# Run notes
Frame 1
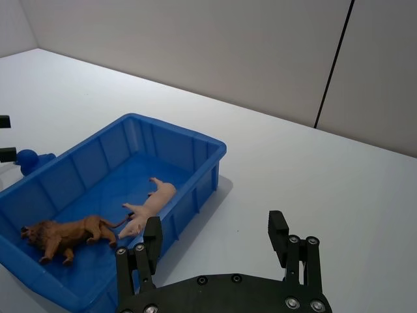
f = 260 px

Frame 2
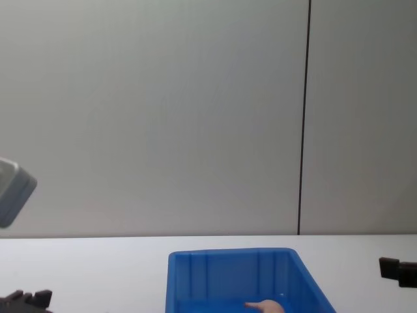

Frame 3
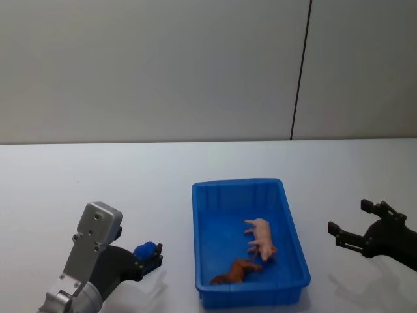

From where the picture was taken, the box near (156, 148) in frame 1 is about 16.2 in away.
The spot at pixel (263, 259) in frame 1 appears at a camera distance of 11.6 in.
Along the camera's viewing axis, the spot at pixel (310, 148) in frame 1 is 17.8 in out.
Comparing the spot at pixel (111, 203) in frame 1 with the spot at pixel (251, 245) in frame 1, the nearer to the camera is the spot at pixel (251, 245) in frame 1.
